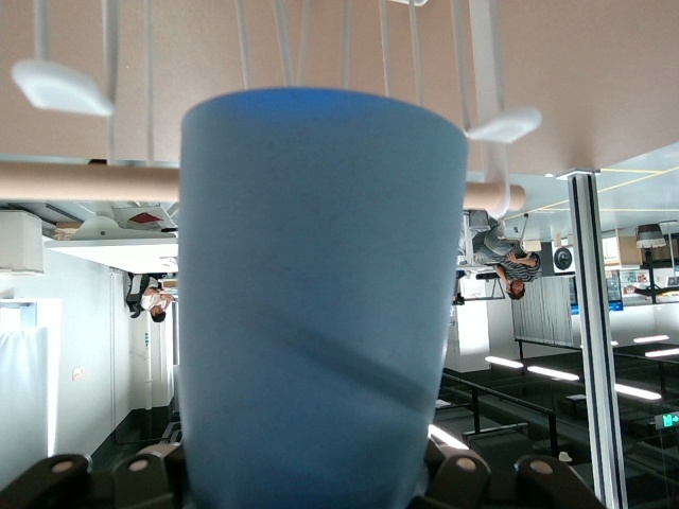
[request] Could you estimate how far the light-blue cup at x=317, y=297 is from the camera? Round it.
[reply] 3in
[request] At what distance from the camera does point x=319, y=344 appear? Round it.
[reply] 3in
[request] Tell me which of point x=497, y=209 and point x=312, y=178 is more distant from the lens.
[reply] point x=497, y=209
[request] Which object has the greater depth, point x=236, y=135 or point x=105, y=186?
[reply] point x=105, y=186
[request] camera to point x=264, y=162 distance pls
Round it.
[reply] 3in
[request] Please determine how far apart point x=367, y=438 and point x=312, y=178 are. Round it.
[reply] 2in
